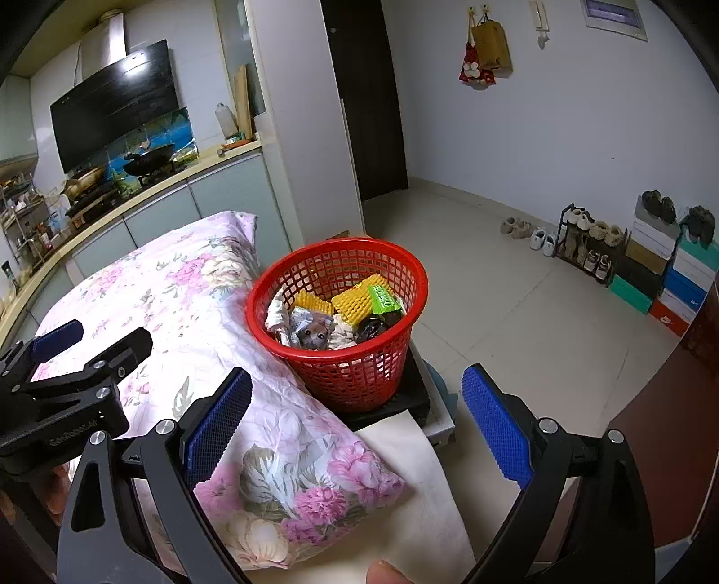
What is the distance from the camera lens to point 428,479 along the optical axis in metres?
0.230

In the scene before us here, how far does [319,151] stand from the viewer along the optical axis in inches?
40.93

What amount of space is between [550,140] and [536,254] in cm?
72.2

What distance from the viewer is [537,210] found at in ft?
4.957

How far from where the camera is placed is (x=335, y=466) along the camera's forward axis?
0.168 m

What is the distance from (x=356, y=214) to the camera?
1299 millimetres

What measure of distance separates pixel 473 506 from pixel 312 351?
73.4 centimetres

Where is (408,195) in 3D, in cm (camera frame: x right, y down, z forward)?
(45.0, -86.2, 226.9)

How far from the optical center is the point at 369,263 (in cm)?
38.8

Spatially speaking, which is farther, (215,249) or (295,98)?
(295,98)

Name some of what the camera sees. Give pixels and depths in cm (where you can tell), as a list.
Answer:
- green wrapper (382,299): 32.7 cm
- black bag (375,326)
- red mesh basket (359,386)
- pink floral quilt (179,292): 32.4 cm

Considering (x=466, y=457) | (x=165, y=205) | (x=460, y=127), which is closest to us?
(x=466, y=457)

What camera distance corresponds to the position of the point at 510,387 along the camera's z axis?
831 mm

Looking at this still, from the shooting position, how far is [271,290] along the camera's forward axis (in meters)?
0.347

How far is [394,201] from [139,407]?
2.268 m

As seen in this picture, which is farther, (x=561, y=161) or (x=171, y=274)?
(x=561, y=161)

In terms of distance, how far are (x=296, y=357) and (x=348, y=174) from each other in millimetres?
1103

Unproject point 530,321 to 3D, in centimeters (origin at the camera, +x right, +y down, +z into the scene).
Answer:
(75.2, 11.7, 102.7)
